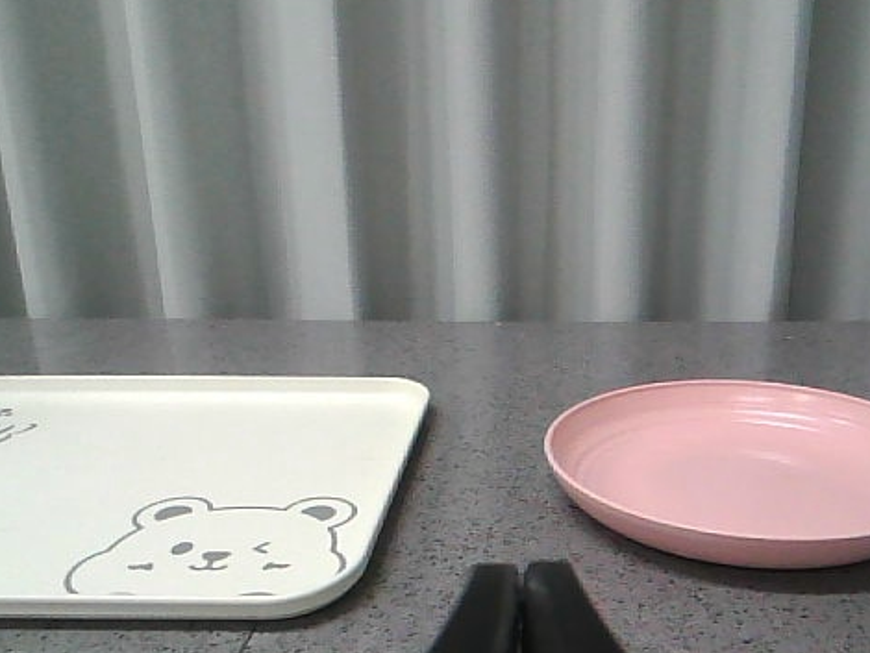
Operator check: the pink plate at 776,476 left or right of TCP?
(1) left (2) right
2

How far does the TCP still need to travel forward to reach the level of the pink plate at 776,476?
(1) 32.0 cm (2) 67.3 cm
1

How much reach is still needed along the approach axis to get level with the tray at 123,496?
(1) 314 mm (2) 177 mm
1

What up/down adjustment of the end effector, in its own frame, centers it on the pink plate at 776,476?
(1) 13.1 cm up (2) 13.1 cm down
2

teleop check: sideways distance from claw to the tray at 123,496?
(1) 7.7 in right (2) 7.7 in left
2

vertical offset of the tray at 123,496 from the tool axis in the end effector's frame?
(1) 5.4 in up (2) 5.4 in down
2

